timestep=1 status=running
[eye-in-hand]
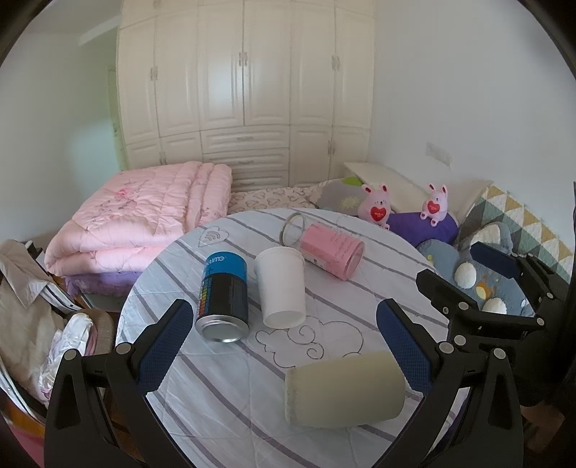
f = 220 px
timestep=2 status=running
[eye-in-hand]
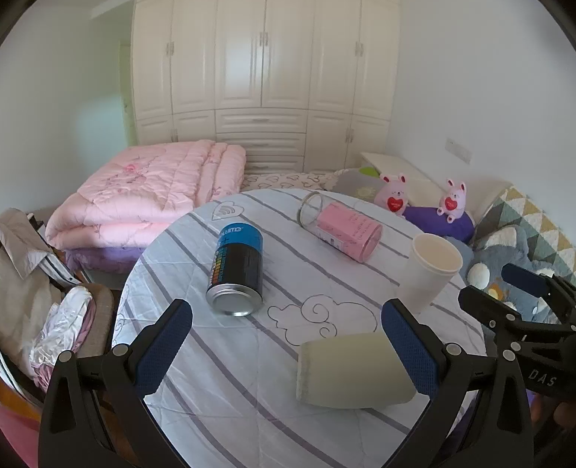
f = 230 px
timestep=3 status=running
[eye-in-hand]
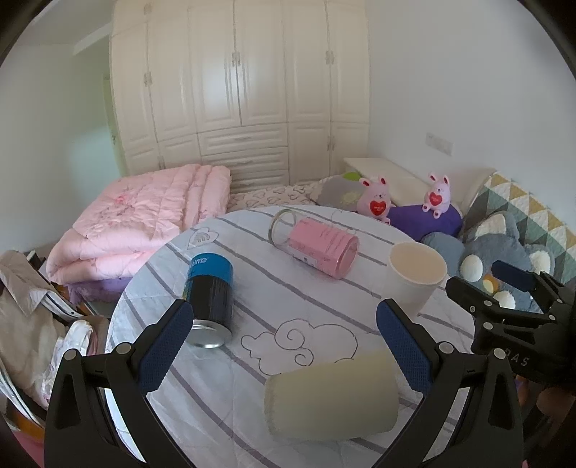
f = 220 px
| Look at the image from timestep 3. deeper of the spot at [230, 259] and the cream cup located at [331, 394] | The spot at [230, 259]. |
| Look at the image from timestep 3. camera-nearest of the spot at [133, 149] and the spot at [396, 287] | The spot at [396, 287]. |
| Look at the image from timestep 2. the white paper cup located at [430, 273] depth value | 22cm. |
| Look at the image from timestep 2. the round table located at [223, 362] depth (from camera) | 21cm. |
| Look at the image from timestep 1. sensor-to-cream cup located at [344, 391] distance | 15cm. |
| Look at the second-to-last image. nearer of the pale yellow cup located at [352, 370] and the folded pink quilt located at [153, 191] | The pale yellow cup. |
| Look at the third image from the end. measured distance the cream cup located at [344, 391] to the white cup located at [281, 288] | 14cm. |
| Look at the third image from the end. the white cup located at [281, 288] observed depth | 26cm. |
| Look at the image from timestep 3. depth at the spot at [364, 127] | 181cm. |
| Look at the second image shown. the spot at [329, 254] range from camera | 36cm. |
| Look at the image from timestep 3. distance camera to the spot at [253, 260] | 36cm. |
